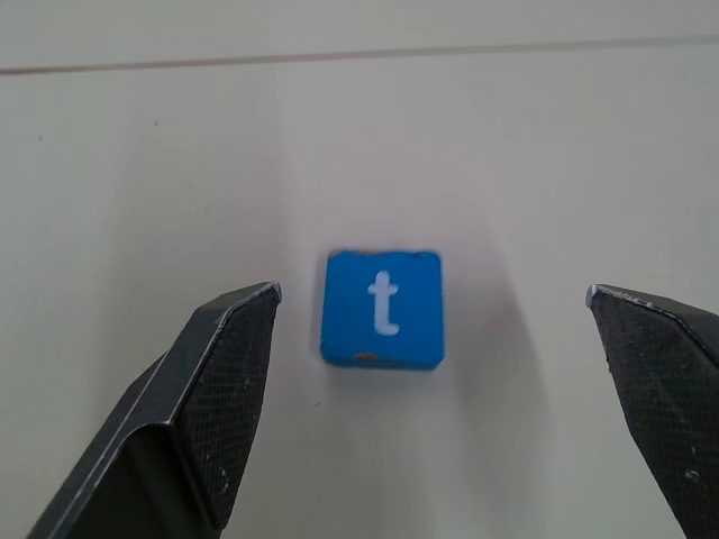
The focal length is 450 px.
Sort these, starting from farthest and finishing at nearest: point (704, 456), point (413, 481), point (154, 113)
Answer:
point (154, 113)
point (413, 481)
point (704, 456)

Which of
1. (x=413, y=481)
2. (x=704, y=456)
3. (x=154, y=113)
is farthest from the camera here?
(x=154, y=113)

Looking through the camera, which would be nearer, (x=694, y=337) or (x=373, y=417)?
(x=694, y=337)

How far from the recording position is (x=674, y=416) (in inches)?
2.77

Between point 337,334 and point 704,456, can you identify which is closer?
point 704,456

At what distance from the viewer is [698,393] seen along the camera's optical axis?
0.066 metres

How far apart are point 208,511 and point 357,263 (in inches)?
2.69

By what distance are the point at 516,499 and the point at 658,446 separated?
0.125 ft

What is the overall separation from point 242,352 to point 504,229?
85mm

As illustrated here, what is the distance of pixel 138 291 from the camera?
0.121 meters

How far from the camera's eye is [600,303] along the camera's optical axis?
94mm

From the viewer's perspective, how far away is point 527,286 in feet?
0.390

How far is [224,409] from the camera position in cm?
6.9

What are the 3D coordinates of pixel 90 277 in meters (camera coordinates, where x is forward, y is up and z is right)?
(0.121, -0.002, -0.073)

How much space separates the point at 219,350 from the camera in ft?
0.228

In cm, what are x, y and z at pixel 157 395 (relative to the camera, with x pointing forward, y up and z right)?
(6.0, -1.7, -2.7)

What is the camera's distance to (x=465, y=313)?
11.6cm

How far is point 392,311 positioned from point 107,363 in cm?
7.3

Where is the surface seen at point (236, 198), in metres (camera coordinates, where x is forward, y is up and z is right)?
(0.133, 0.021, -0.035)

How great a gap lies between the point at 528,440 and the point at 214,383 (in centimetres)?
7.8

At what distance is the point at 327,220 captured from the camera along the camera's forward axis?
0.418ft

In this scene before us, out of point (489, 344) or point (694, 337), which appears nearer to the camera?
point (694, 337)

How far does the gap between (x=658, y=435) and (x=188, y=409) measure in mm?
76
